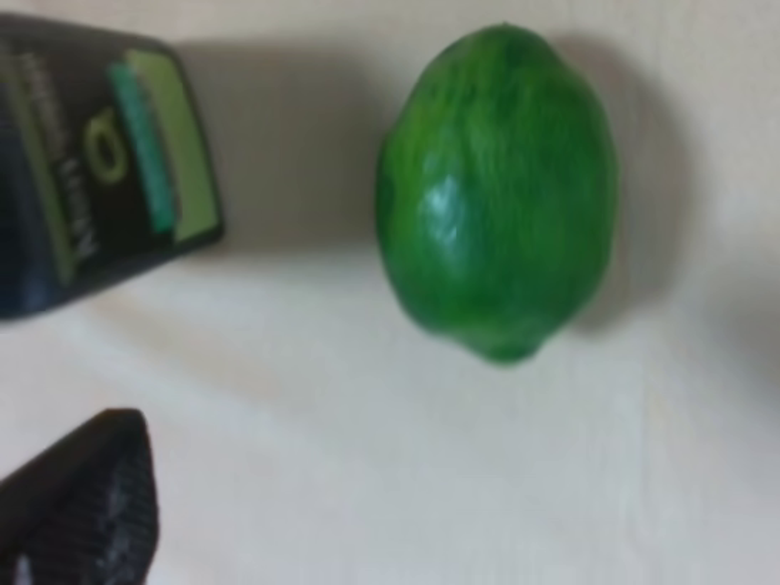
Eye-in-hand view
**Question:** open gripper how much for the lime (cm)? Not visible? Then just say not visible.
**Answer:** ~6.3 cm.

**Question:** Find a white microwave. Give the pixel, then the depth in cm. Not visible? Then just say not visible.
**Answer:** not visible

